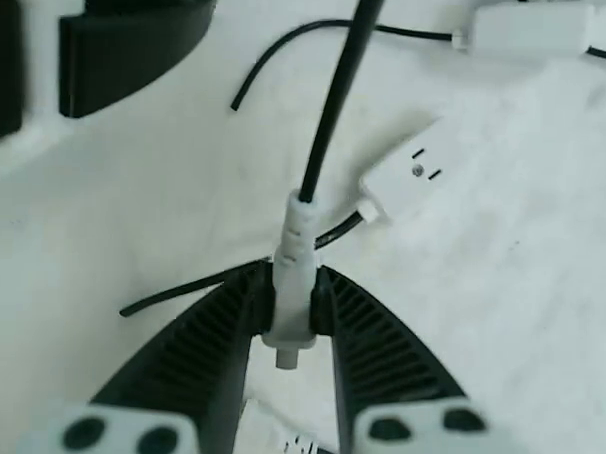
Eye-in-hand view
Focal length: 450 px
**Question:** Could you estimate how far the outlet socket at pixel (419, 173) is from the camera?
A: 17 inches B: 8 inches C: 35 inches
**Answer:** B

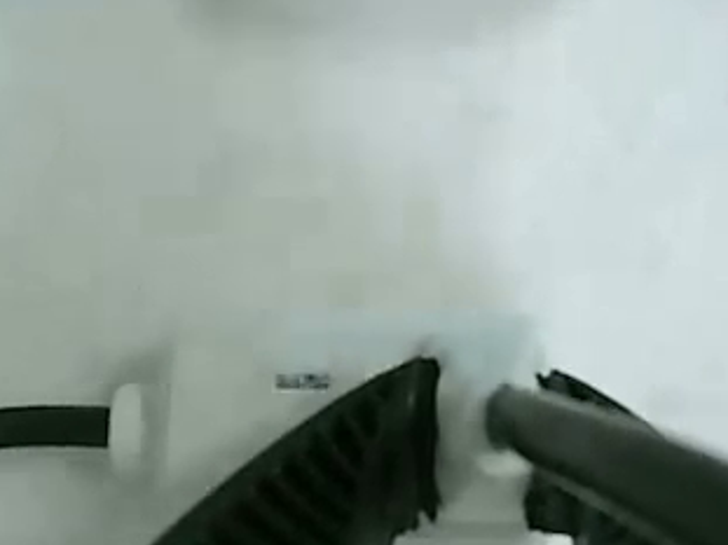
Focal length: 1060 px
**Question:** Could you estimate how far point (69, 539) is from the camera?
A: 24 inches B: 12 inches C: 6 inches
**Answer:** C

